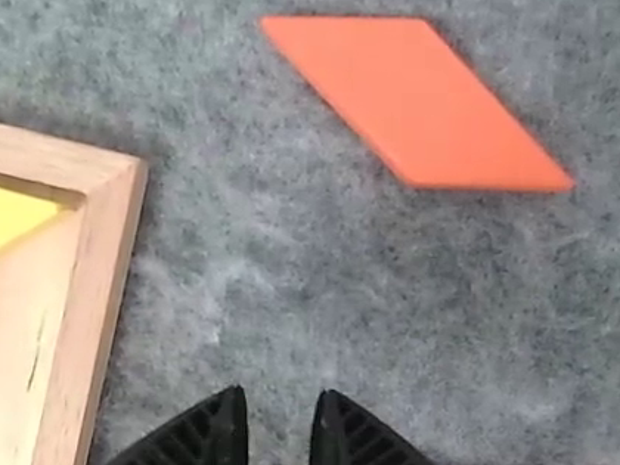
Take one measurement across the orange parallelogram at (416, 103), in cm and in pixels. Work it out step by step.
Real size ~ 2.6 cm
Endpoints: (369, 147), (463, 60)
Apparent size = sqrt((463 - 369)**2 + (147 - 60)**2) = 128 px
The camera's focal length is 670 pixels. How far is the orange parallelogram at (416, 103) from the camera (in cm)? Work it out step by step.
Depth = focal length * real size / apparent size = 670 * 2.6 / 128 = 13.6 cm
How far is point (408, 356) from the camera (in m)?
0.15
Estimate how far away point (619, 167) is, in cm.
14.9
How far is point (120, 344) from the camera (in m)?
0.16
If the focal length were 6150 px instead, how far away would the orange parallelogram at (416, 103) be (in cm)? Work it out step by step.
Depth = focal length * real size / apparent size = 6150 * 2.6 / 128 = 124.9 cm
